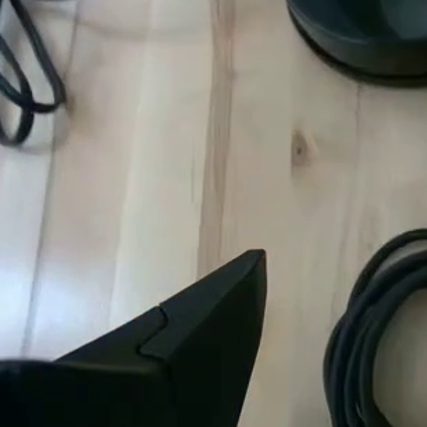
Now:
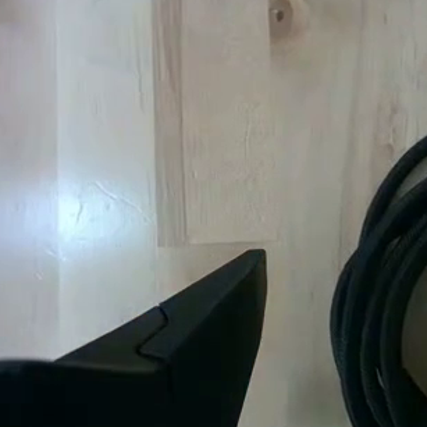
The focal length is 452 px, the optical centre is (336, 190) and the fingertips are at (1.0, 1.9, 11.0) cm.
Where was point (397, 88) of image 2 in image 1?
[375, 205]
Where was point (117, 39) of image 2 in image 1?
[178, 157]
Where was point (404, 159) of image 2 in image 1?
[380, 252]
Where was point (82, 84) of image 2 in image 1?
[147, 188]
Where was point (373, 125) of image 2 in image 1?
[359, 229]
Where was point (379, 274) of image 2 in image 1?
[360, 330]
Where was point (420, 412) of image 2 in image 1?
out of view
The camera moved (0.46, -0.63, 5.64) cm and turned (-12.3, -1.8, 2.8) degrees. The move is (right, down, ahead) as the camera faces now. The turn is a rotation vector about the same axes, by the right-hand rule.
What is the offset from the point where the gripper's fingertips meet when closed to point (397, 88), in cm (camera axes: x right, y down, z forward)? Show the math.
In image 1: (375, 205)
Lens distortion: small
Corrected for the turn = (375, 205) rotated by (12.3, 1.8, -2.8) degrees = (388, 105)
Parallax in y = 105 - 88 = 17 px
Pixels from centre = 105 - 190 = -85 px
Depth = (focal length * move down - pixels from centre * move ahead) / parallax = (452 * (-0.63) - (-85) * 5.64) / 17 = (-284.76 - (-479.4)) / 17 = 194.64 / 17 = 11.4 cm
Right of the camera = (x - centre x) * depth / focal length = (397 - 336) * 11.4 / 452 = 1.5 cm
Down from the camera = (y - centre y) * depth / focal length = (88 - 190) * 11.4 / 452 = -2.6 cm
Offset = (right, down, depth) - fingertips = (1.5, -2.6, 11.4) - (1.0, 1.9, 11.0) = (0.5, -4.5, 0.4) cm
Would closing now pinch that exact spot? no
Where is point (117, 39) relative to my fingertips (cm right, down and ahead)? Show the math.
In image 1: (178, 157)
Lens distortion: small
Corrected for the turn = (178, 157) rotated by (12.3, 1.8, -2.8) degrees = (184, 65)
Parallax in x = 184 - 117 = 67 px
Pixels from centre = 184 - 336 = -152 px
Depth = (focal length * move right - pixels from centre * move ahead) / parallax = (452 * 0.46 - (-152) * 5.64) / 67 = (207.92 - (-857.28)) / 67 = 1065.2 / 67 = 15.9 cm
Right of the camera = (x - centre x) * depth / focal length = (117 - 336) * 15.9 / 452 = -7.7 cm
Down from the camera = (y - centre y) * depth / focal length = (39 - 190) * 15.9 / 452 = -5.3 cm
Offset = (right, down, depth) - fingertips = (-7.7, -5.3, 15.9) - (1.0, 1.9, 11.0) = (-8.7, -7.2, 4.9) cm
Would closing now pinch that exact spot? no
